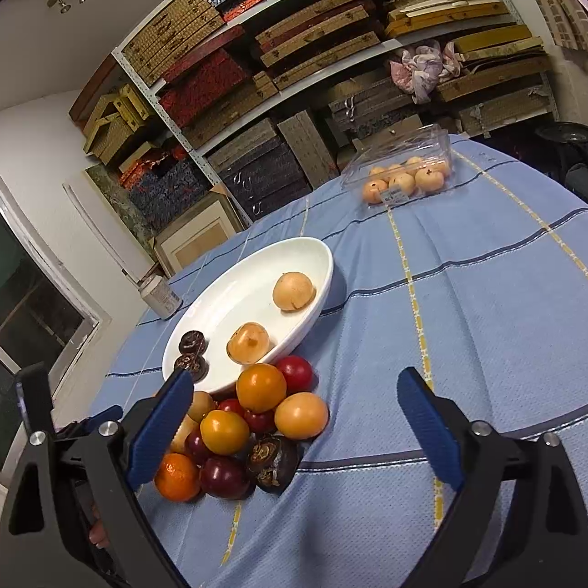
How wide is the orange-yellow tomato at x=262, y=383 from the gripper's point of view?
around 3.7 cm
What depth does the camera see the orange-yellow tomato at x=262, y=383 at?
around 19.5 cm
